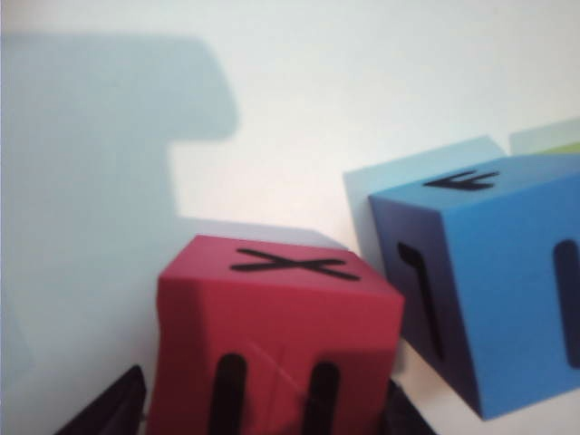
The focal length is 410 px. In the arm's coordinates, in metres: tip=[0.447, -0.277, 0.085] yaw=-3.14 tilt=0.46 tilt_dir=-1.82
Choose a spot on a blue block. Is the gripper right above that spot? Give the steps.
Blue block: pixel (480, 240)
Where the gripper would land: (257, 383)
Gap right in the picture: about 0.046 m
Gap up in the picture: about 0.035 m
Picture right, in the arm's axes = (cos(yaw), sin(yaw)) = (cos(-3.14), sin(-3.14)) = (-1.000, -0.002)
Picture up, in the arm's axes = (-sin(yaw), cos(yaw)) = (0.002, -1.000)
Move = gap right * picture right + gap up * picture up = 0.046 * (-1.000, -0.002) + 0.035 * (0.002, -1.000) = (-0.046, -0.035) m
Goal = tip + move = (0.447, -0.277) + (-0.046, -0.035) = (0.401, -0.312) m
Distance to move = sqrt((-0.046)^2 + (-0.035)^2) = 0.058 m
Lined up (within 0.02 m)? 0.058 >= 0.02, so no
